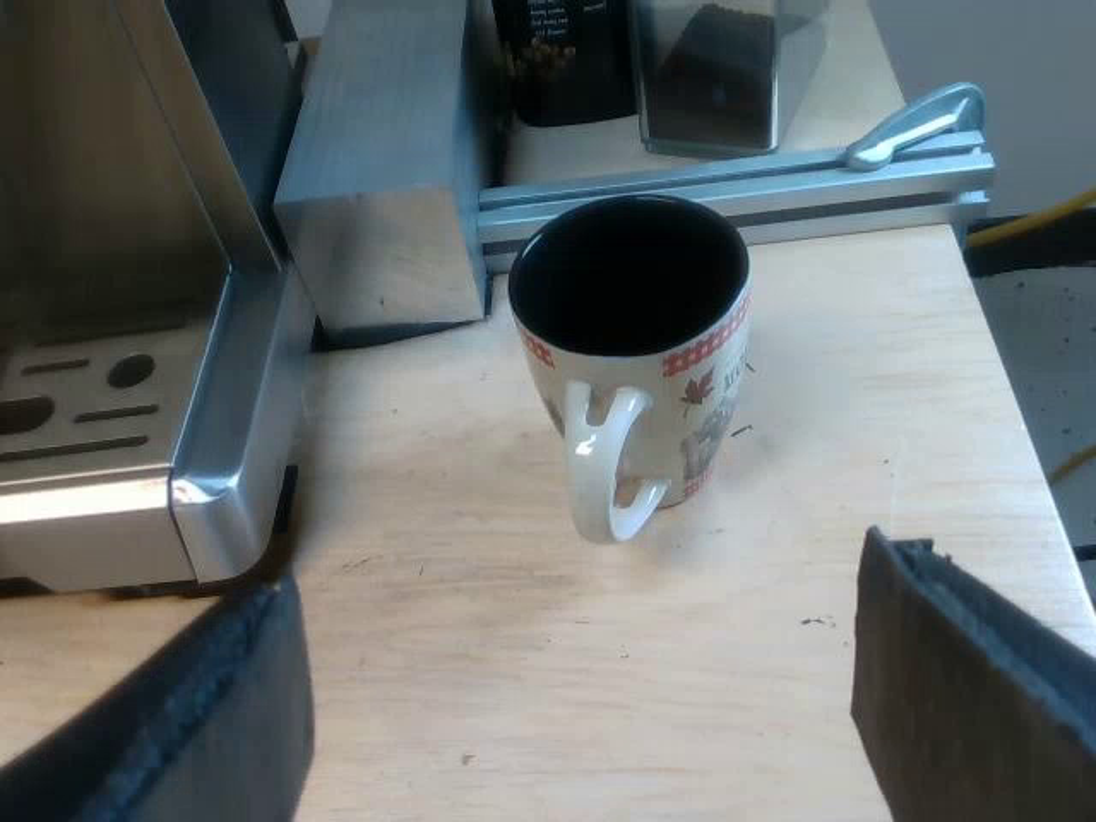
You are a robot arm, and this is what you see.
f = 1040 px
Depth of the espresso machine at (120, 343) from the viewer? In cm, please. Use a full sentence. The espresso machine at (120, 343) sits 44.3 cm from the camera.
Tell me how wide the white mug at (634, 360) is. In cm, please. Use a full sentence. From the image, the width of the white mug at (634, 360) is estimated at 7.5 cm.
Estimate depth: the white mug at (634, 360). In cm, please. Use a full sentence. The white mug at (634, 360) sits 33.3 cm from the camera.
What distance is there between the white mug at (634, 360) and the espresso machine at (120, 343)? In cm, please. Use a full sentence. The actual distance between the white mug at (634, 360) and the espresso machine at (120, 343) is close to 23.6 cm.
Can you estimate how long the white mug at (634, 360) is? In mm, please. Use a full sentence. Lengthwise, the white mug at (634, 360) comes in at around 117 mm.
